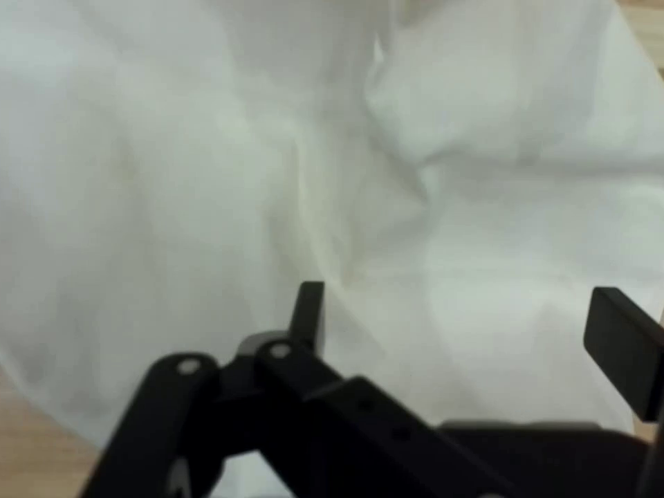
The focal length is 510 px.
What's the z-distance of the point at (546, 306) from the camera? (Unit: millimeters)
Answer: 280 mm
What's the distance from my viewpoint to the point at (280, 143)? (Unit: millimeters)
Answer: 250 mm
Depth of the point at (409, 319) from the viewer? (Unit: millimeters)
Answer: 280 mm
